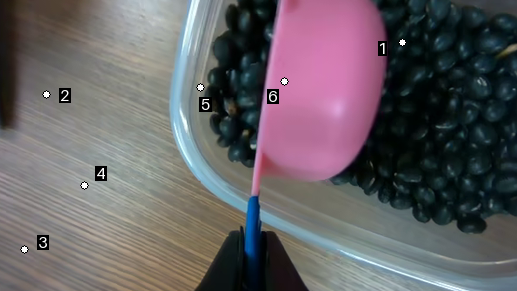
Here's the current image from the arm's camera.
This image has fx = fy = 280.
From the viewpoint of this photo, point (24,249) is 26.4 centimetres away.
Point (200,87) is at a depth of 11.1 centimetres.
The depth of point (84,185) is 22.5 centimetres.
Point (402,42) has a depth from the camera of 12.3 centimetres.
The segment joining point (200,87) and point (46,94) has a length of 16.8 centimetres.
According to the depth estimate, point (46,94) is 20.7 centimetres from the camera.
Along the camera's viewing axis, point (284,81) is 8.9 centimetres out.
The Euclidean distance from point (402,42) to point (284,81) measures 6.8 centimetres.
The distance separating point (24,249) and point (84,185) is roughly 11.4 centimetres.
